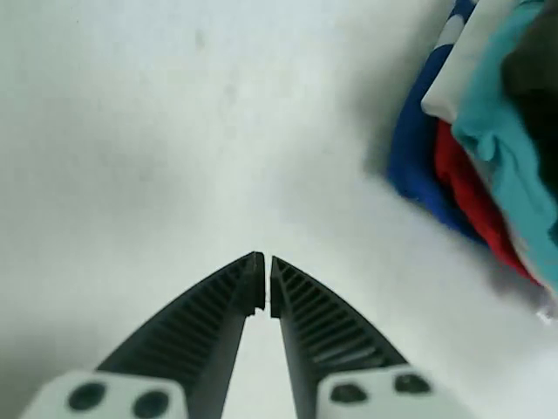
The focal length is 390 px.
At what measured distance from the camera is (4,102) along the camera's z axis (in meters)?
0.178

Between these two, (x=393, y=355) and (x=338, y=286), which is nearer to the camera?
(x=393, y=355)

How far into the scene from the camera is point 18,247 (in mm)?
172

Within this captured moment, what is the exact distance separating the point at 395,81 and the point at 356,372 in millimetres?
184

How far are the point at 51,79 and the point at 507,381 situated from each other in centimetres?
27.9

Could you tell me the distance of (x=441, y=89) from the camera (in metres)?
0.190

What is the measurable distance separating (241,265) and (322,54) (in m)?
0.141

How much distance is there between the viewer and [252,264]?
0.124 meters

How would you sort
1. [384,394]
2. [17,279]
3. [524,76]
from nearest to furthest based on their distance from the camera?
1. [384,394]
2. [524,76]
3. [17,279]

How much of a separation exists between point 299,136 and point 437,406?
6.15 inches

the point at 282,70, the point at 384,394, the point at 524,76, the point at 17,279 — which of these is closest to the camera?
the point at 384,394

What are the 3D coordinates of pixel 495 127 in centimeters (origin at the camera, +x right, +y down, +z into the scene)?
(7.8, -3.1, 14.8)

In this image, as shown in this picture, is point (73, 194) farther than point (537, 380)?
No

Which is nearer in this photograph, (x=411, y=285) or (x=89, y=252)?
(x=89, y=252)

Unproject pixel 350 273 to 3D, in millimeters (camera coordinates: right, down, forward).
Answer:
(32, 33, 203)

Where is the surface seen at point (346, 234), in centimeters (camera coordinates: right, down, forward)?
(3.0, 1.3, 20.6)

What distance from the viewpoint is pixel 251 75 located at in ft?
0.674

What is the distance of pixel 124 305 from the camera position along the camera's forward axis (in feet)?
0.586

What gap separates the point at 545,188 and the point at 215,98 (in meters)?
0.152

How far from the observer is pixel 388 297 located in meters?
0.206

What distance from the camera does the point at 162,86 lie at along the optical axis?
0.639ft

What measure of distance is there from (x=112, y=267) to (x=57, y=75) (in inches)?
3.68

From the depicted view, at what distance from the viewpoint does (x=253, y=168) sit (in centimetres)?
19.9
